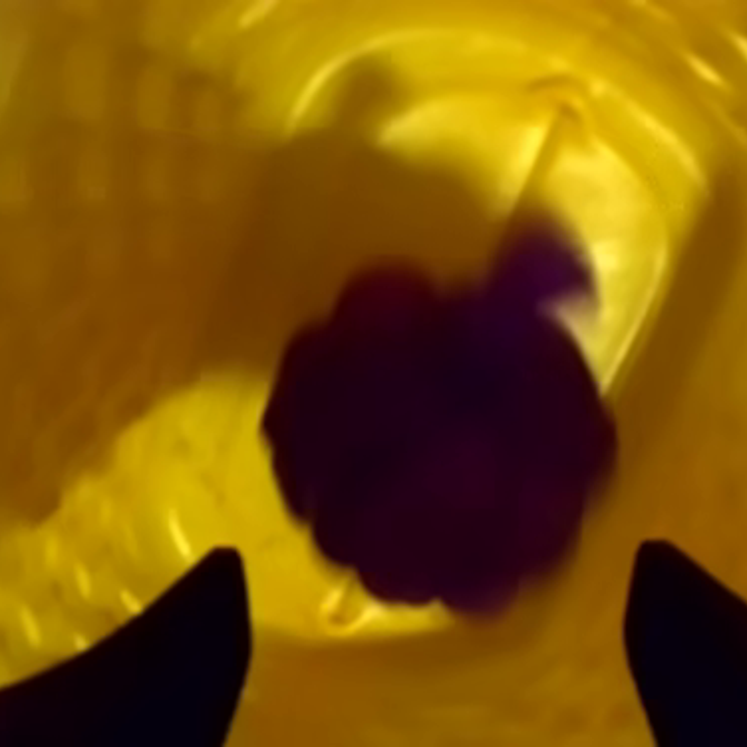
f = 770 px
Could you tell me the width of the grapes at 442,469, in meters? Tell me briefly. For the grapes at 442,469, the width is 0.093 m.
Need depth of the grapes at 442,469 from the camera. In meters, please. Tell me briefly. The estimated depth of the grapes at 442,469 from the camera is 0.208 m.
